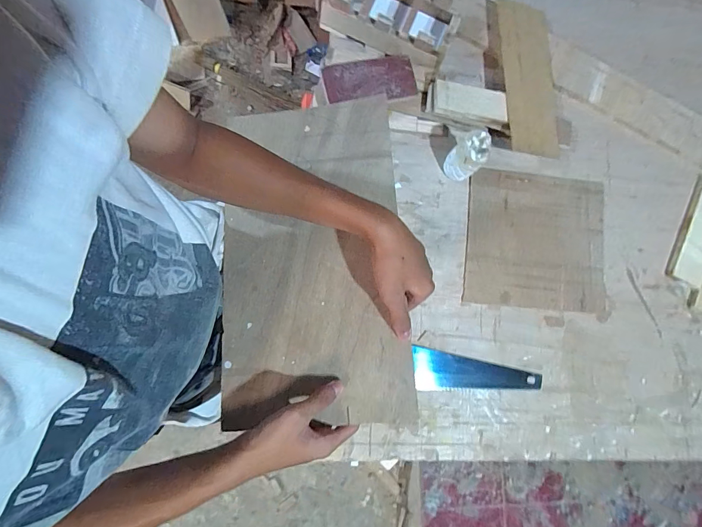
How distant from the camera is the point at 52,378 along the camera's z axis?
0.621 ft

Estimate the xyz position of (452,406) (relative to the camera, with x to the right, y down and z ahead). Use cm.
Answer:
(20.5, 28.9, 71.4)

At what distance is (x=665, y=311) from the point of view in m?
0.784

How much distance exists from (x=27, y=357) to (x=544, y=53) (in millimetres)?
1031

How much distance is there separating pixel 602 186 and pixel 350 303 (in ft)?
2.364

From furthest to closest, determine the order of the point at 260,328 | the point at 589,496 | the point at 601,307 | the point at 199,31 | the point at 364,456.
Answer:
the point at 199,31
the point at 589,496
the point at 601,307
the point at 364,456
the point at 260,328

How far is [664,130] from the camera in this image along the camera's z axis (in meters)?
0.827

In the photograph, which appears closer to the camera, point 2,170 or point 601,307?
point 2,170

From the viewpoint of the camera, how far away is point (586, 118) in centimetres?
81.7

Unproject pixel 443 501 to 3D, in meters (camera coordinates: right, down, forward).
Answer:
(0.319, 0.824, 1.227)

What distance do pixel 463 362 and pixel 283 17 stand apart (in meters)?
1.502

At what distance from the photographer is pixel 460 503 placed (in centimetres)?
123.3

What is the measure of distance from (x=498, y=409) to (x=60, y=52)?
810 millimetres

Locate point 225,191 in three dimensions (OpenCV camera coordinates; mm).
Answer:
(-136, -79, 384)

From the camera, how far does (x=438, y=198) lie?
767mm

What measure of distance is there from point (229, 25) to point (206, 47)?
132mm

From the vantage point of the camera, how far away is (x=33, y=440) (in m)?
0.192

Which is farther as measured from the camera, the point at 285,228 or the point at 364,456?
the point at 364,456

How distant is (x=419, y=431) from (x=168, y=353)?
0.556 m

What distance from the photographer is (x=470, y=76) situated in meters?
0.802

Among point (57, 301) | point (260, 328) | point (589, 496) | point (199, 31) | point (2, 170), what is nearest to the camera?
point (2, 170)

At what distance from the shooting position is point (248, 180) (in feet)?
1.227

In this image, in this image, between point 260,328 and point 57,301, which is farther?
point 260,328
